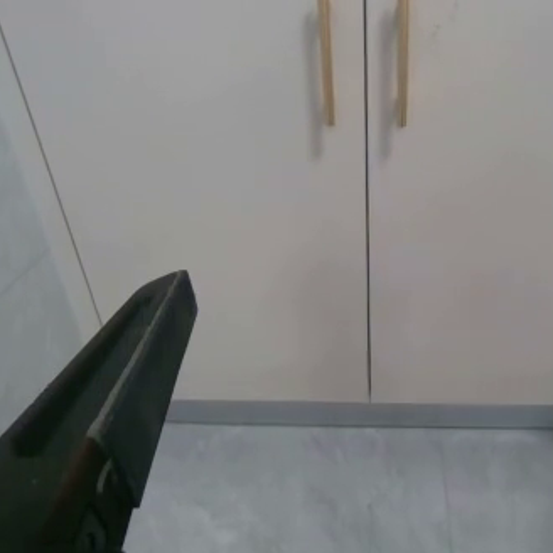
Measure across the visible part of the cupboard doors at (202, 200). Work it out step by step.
Real span: about 38.9 cm
Edges: (59, 200), (365, 200)
Span in pixels = 365 - 59 = 306 px
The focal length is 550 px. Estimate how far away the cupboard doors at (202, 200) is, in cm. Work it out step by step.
Depth = focal length * real span / span in pixels = 550 * 38.9 / 306 = 69.9 cm
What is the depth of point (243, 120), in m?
0.64
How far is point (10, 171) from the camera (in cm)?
66.2
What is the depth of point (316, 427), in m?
1.01
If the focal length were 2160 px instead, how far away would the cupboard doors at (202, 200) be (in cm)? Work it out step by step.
Depth = focal length * real span / span in pixels = 2160 * 38.9 / 306 = 274.6 cm
